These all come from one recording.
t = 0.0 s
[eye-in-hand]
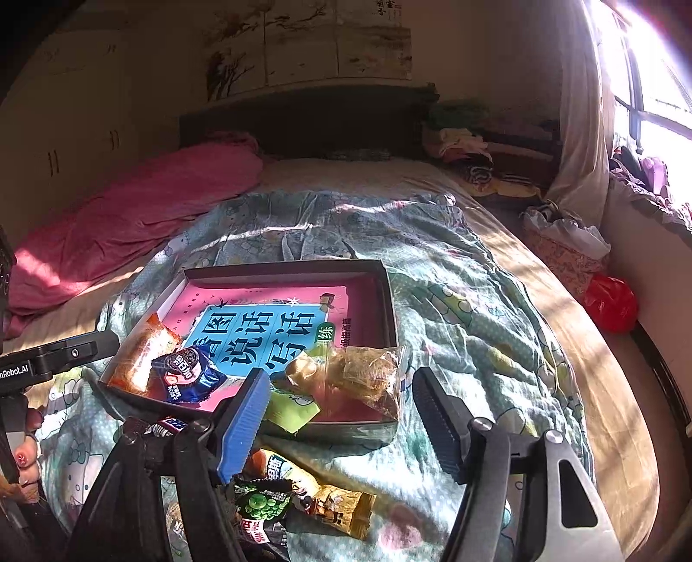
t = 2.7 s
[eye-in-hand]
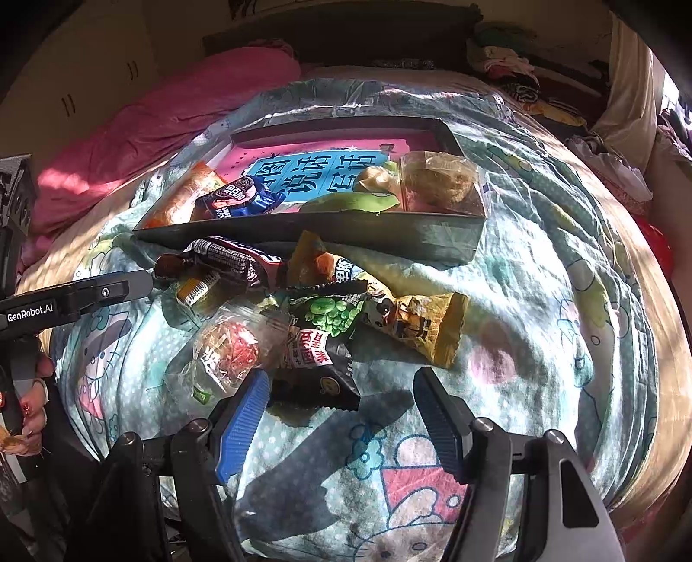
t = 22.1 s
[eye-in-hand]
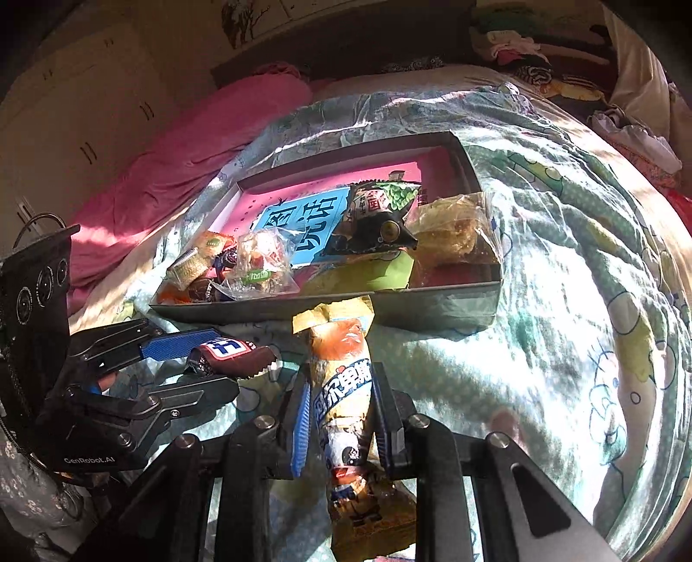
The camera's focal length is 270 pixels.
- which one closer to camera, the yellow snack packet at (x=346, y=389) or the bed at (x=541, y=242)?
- the yellow snack packet
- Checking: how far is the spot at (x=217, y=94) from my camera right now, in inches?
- approx. 24.2 inches
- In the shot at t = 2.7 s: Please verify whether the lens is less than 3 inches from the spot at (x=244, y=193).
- no
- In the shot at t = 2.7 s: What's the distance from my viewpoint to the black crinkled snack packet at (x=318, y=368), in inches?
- approx. 4.8 inches
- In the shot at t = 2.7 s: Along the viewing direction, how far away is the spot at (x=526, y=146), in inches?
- approx. 12.2 inches
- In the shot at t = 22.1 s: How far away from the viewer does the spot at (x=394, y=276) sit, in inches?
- approx. 5.2 inches
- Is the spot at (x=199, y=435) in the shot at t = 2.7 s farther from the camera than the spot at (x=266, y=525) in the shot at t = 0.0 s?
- no
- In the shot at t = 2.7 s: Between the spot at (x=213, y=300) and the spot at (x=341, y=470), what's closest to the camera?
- the spot at (x=341, y=470)
